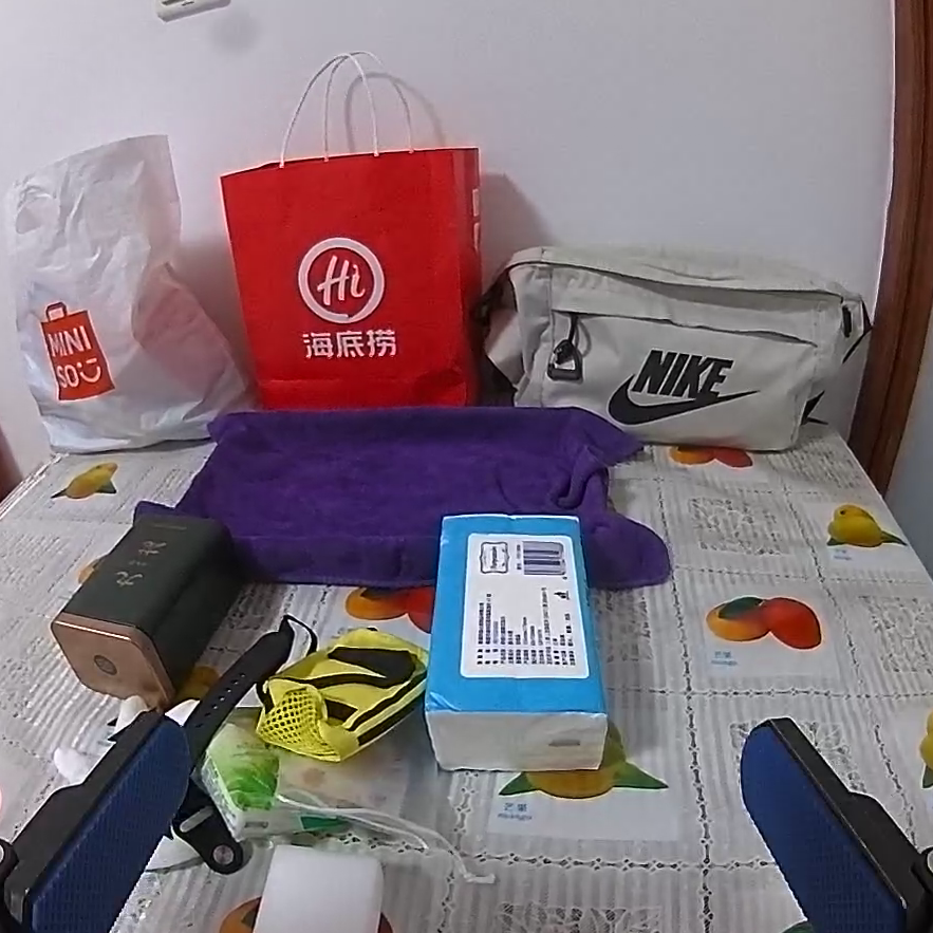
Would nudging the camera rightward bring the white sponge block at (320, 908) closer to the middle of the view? No.
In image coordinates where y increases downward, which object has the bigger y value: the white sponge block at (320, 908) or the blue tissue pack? The white sponge block.
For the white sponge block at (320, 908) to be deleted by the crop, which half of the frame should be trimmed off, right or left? Left.
